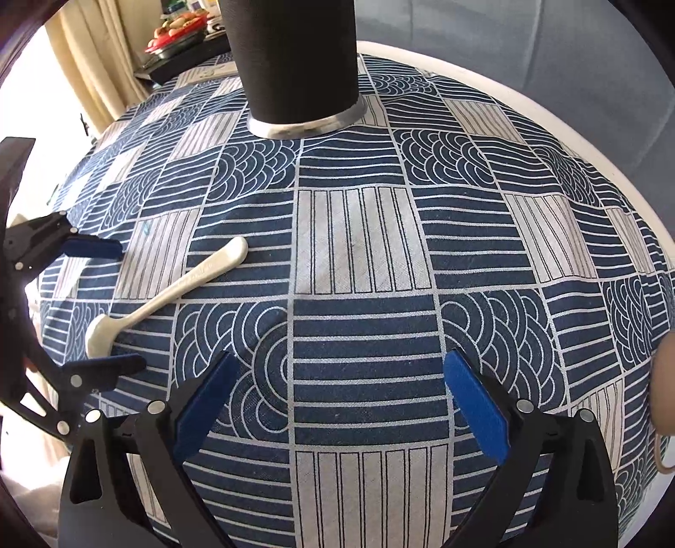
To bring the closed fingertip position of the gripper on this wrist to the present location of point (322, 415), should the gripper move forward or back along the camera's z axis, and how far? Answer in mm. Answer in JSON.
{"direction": "back", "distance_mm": 22}

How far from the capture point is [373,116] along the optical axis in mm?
198

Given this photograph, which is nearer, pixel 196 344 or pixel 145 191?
pixel 196 344

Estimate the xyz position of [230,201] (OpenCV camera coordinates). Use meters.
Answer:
(-0.075, -0.056, 0.167)

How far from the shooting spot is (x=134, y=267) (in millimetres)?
153

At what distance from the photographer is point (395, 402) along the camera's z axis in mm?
107

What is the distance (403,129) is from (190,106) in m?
0.310

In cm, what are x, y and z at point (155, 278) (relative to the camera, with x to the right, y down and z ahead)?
(-12.4, -0.1, 14.6)

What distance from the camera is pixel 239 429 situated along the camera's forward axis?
0.346 feet

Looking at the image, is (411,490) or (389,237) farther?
(389,237)

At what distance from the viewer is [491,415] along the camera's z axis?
2.55 inches

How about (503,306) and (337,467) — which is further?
(503,306)

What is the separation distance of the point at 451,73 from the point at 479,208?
29.3 centimetres

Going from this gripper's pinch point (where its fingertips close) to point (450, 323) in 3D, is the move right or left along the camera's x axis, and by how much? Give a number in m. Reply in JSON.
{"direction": "right", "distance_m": 0.056}

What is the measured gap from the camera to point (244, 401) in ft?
0.366

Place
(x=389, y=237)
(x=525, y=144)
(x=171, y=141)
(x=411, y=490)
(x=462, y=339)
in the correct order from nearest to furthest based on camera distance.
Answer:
1. (x=411, y=490)
2. (x=462, y=339)
3. (x=389, y=237)
4. (x=525, y=144)
5. (x=171, y=141)

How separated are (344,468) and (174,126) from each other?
15.35 inches

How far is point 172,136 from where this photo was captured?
0.233 m

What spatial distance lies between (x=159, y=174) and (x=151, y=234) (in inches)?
3.26

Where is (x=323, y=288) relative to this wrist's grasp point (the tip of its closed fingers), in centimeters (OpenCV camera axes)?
(-0.8, -3.2, 0.4)

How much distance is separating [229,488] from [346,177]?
0.201m

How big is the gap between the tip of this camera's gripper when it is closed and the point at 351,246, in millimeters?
57

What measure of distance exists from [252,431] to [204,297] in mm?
79

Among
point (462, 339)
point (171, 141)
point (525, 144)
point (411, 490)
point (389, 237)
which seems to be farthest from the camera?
point (171, 141)

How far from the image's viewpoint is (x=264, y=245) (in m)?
0.149

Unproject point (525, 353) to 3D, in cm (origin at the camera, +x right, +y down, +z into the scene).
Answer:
(10.1, 3.9, 10.8)

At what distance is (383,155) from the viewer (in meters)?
0.174
